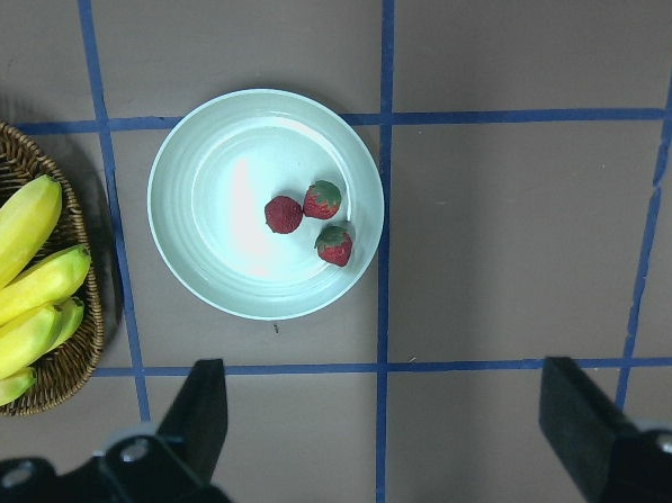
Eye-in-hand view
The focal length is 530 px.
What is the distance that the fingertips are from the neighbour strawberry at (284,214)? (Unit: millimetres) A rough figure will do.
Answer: 286
